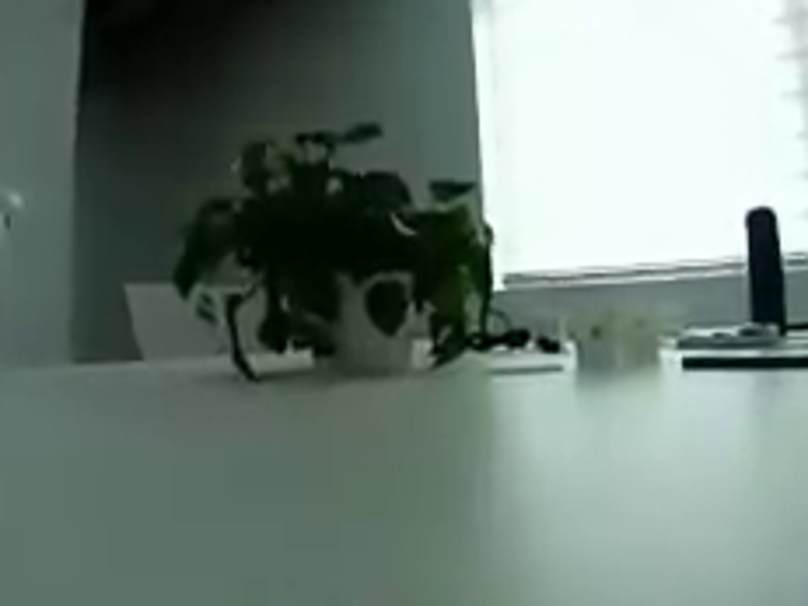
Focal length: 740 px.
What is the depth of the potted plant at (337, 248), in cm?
96.9
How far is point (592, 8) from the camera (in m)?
2.284
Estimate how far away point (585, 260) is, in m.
2.274
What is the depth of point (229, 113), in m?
3.197
